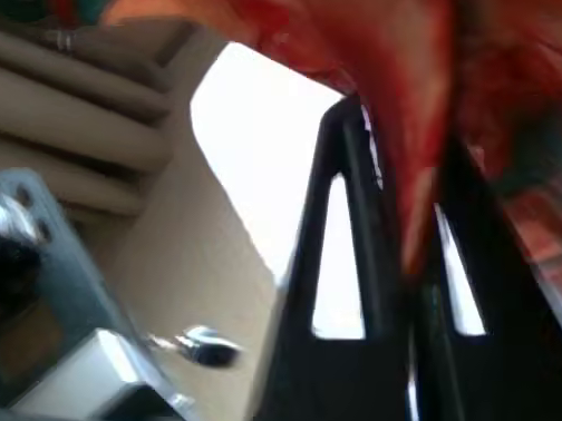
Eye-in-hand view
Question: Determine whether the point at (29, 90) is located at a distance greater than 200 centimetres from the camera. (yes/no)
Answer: No.

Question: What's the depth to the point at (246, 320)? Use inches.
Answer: I'd estimate 62.6 inches.

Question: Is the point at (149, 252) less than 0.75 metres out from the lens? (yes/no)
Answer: No.

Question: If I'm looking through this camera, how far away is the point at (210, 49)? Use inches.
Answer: It's roughly 71.6 inches from the lens.

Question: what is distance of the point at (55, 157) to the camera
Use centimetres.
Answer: 162.8 centimetres, roughly.

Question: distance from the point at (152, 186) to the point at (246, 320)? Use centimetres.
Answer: roughly 45.7 centimetres

